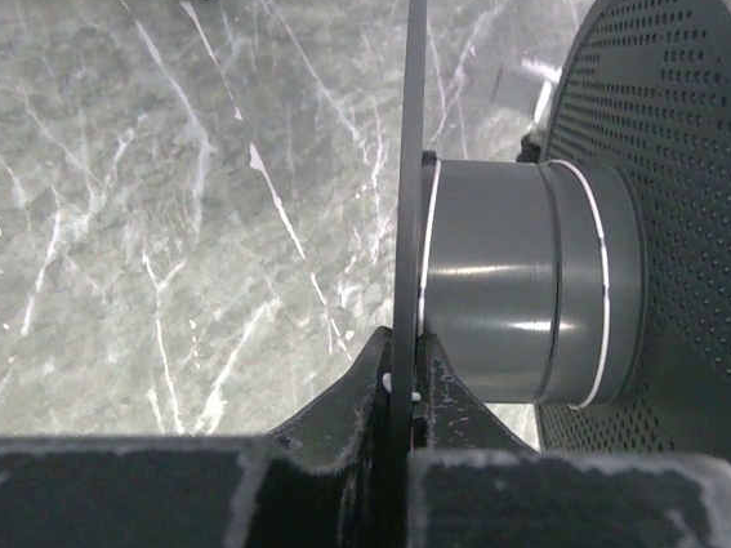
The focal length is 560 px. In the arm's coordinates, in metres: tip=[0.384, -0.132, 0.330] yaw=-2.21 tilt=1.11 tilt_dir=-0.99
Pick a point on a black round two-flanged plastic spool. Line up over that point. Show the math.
Black round two-flanged plastic spool: at (667, 111)
Going straight down, the gripper lands at: (183, 334)
Gap right in the image ≈ 0.044 m
Gap up in the image ≈ 0.058 m
Image right, in the arm's axes = (cos(yaw), sin(yaw)) = (cos(-2.21), sin(-2.21)) = (-0.597, -0.803)
Image up, in the arm's axes = (-sin(yaw), cos(yaw)) = (0.803, -0.597)
Move = gap right × image right + gap up × image up = 0.044 × (-0.597, -0.803) + 0.058 × (0.803, -0.597) = (0.020, -0.070) m
Target = tip + move = (0.384, -0.132) + (0.020, -0.070) = (0.404, -0.202) m
Distance to move = √(0.020² + (-0.070)²) = 0.073 m
Lined up before moving (within 0.02 m)? 0.073 ≥ 0.02, so no
